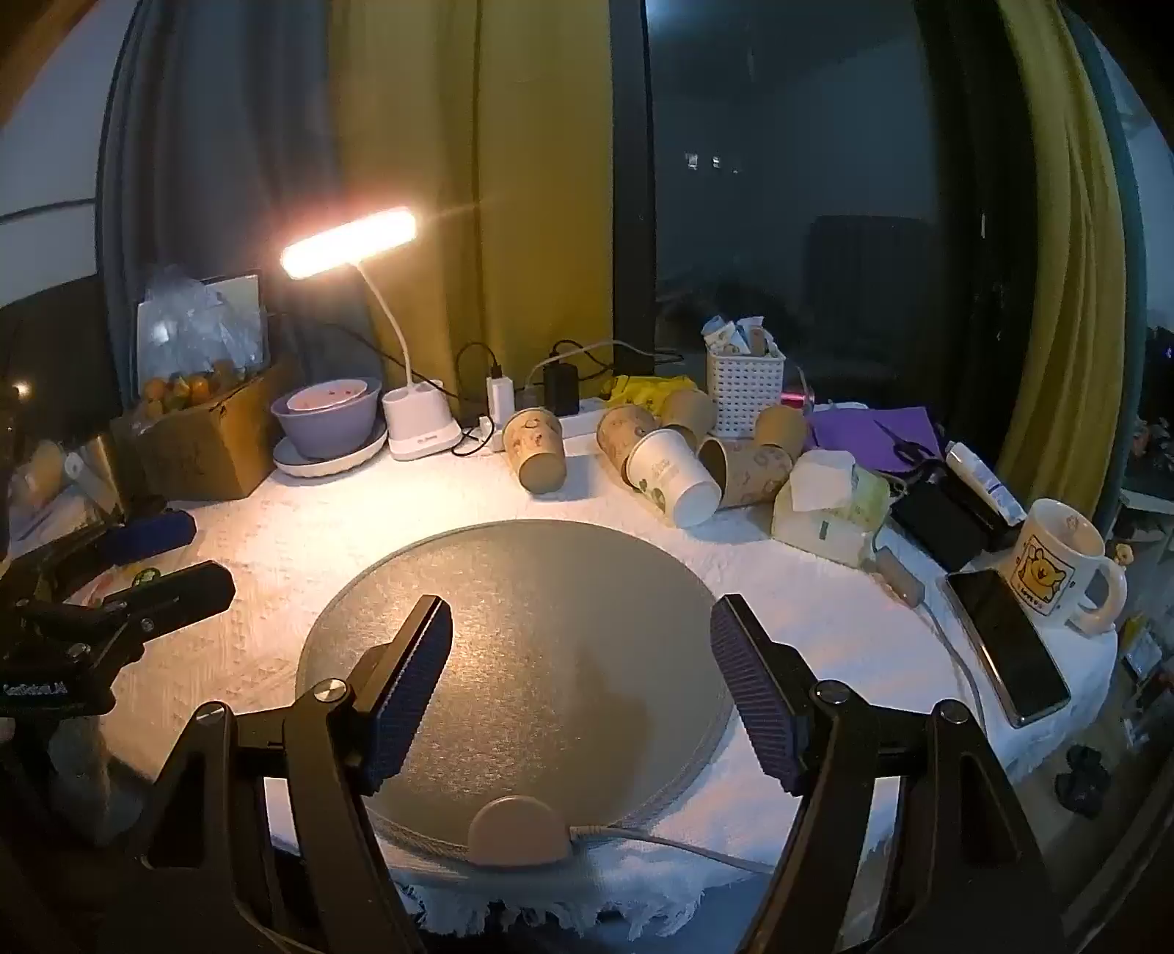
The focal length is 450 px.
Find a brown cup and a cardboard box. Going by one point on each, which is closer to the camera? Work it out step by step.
Brown cup: pixel (532, 435), depth ≈ 48.7 cm
Cardboard box: pixel (210, 452), depth ≈ 43.4 cm
Comparison: 43.4 < 48.7
Closer to the camera: cardboard box
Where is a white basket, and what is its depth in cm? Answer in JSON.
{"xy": [743, 382], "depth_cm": 56.1}
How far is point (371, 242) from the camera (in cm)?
39.7
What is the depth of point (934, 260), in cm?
75.3
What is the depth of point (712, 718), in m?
0.239
